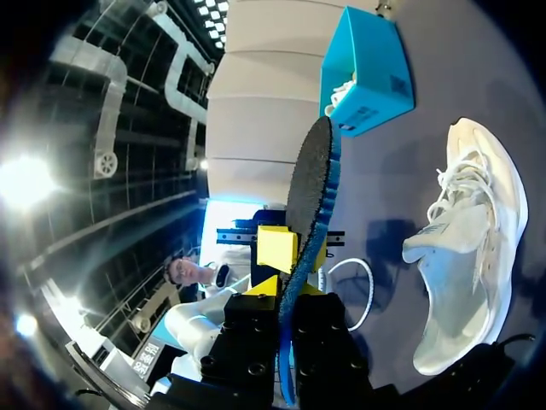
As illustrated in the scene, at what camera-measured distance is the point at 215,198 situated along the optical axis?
208.8 cm

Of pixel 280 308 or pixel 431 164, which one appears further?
pixel 431 164

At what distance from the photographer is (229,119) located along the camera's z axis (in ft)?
5.377

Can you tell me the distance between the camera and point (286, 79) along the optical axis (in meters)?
1.511

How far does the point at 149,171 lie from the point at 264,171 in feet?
14.314

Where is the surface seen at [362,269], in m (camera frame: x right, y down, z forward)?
(0.226, 0.174, 0.473)

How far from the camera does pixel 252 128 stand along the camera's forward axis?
1.690 m

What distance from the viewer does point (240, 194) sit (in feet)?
6.717

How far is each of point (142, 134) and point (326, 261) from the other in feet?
17.524

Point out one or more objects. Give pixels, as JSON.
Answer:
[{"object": "shoe", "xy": [469, 257]}, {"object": "insole", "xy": [311, 179]}]

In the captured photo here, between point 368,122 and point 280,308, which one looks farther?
point 368,122

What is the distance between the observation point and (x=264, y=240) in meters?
0.115

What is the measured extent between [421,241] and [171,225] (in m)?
6.616

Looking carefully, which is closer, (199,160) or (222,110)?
(222,110)

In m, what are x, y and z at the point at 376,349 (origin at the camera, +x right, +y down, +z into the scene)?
(0.219, 0.334, 0.291)

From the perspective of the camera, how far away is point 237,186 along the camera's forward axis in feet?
6.577

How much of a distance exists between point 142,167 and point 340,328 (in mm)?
5611

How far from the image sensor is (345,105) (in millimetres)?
343
